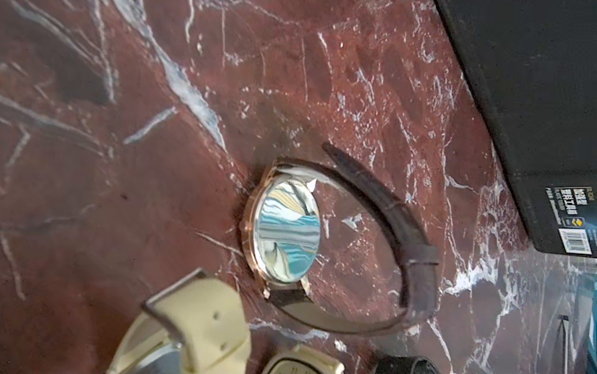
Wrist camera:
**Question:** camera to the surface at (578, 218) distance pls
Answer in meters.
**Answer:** 0.395 m

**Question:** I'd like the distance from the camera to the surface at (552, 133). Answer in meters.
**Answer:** 0.331 m

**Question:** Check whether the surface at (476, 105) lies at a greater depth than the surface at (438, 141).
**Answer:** yep

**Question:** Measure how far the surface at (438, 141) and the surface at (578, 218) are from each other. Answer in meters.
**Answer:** 0.191 m

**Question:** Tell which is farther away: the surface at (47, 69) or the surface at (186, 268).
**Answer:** the surface at (186, 268)

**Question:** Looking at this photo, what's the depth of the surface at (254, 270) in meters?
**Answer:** 0.149 m

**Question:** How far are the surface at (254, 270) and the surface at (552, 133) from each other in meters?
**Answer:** 0.277 m

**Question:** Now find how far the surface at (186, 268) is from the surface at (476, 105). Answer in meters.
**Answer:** 0.287 m

